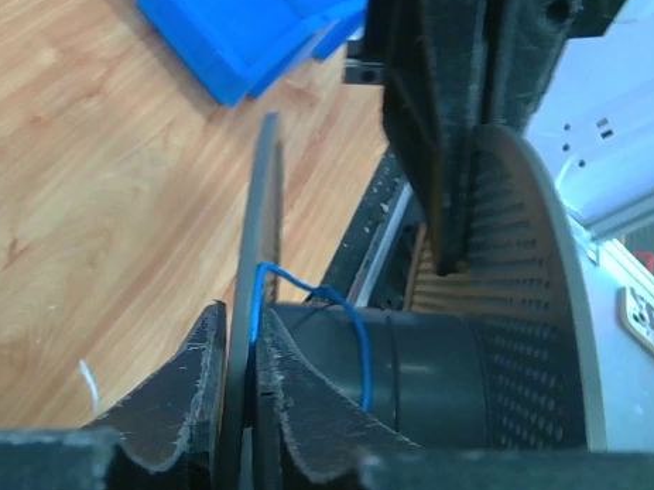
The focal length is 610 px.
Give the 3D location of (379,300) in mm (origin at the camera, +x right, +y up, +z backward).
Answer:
(45, -51, -573)

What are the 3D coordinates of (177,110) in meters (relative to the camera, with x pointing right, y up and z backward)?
(-0.132, 0.117, -0.521)

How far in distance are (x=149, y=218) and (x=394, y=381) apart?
329 mm

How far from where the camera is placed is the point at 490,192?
0.180 meters

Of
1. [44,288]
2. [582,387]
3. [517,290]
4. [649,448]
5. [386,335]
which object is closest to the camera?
[582,387]

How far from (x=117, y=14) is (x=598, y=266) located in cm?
69.3

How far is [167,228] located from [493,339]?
34.2 centimetres

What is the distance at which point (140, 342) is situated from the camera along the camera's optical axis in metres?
0.406

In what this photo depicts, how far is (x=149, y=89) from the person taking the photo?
511mm

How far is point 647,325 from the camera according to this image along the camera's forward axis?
2.853ft

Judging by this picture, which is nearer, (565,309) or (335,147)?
(565,309)

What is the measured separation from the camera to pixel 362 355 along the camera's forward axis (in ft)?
0.565

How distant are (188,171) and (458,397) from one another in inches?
14.94

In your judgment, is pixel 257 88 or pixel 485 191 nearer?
pixel 485 191

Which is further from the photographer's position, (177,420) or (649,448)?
(649,448)

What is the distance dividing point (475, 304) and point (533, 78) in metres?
0.071

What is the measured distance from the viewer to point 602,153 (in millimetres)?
782

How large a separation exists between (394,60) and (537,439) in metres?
0.139

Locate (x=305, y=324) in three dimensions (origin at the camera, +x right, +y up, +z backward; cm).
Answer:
(-0.7, -2.3, -17.7)

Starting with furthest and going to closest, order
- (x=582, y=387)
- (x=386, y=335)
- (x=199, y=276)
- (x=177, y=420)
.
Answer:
(x=199, y=276) > (x=386, y=335) > (x=582, y=387) > (x=177, y=420)

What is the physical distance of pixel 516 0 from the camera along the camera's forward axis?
186mm

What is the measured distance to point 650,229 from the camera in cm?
345.8

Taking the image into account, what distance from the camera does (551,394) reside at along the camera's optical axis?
5.16 inches
